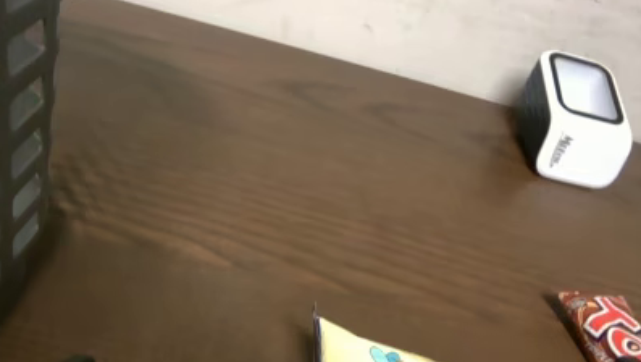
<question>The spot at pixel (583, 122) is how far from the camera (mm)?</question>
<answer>469</answer>
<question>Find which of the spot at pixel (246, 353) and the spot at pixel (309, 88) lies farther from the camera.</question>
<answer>spot at pixel (309, 88)</answer>
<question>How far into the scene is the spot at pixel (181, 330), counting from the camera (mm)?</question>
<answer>270</answer>
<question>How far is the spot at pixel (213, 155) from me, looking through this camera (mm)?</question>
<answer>397</answer>
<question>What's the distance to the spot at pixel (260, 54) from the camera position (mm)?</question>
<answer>554</answer>
